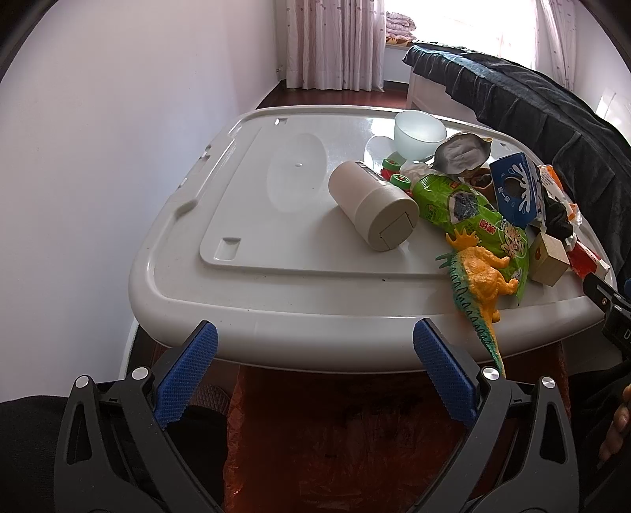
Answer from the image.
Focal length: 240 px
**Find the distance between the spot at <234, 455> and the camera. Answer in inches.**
Around 5.3 in

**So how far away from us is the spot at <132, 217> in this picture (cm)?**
Around 42.9 cm

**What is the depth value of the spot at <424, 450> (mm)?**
Around 298 mm

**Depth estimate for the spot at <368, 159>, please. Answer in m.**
Around 0.292 m

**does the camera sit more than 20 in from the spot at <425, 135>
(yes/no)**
No

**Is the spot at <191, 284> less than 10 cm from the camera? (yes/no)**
No

